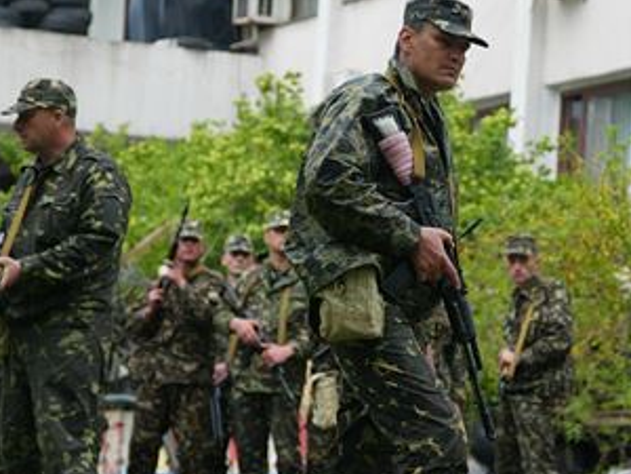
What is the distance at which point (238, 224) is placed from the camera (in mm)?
27995

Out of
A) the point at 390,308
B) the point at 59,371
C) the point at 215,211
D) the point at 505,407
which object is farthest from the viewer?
the point at 215,211

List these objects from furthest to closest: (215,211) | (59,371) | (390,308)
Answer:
(215,211) → (59,371) → (390,308)

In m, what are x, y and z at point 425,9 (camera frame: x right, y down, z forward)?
(0.38, -0.79, 9.56)

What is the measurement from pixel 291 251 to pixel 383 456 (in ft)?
2.55

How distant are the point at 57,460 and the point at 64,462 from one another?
0.03 metres

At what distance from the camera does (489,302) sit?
20964mm

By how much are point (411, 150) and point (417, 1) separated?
539mm

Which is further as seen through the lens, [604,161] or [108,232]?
[604,161]

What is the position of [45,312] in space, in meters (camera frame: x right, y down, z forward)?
(-1.19, 0.33, 12.19)

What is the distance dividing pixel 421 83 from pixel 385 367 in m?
1.05

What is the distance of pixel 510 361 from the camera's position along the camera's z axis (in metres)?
17.5

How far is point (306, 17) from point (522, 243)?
18668 mm

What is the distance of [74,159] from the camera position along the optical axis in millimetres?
12313

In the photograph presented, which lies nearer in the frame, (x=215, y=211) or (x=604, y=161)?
(x=604, y=161)

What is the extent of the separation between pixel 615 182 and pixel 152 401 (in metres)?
3.74

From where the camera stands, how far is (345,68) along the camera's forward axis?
113ft

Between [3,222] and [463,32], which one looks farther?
[3,222]

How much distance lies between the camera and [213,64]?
36585mm

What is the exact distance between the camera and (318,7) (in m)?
35.2

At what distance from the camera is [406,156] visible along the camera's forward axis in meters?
9.42

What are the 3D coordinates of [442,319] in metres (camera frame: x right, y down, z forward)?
(0.63, 0.41, 13.60)

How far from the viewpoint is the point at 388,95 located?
9.50 m
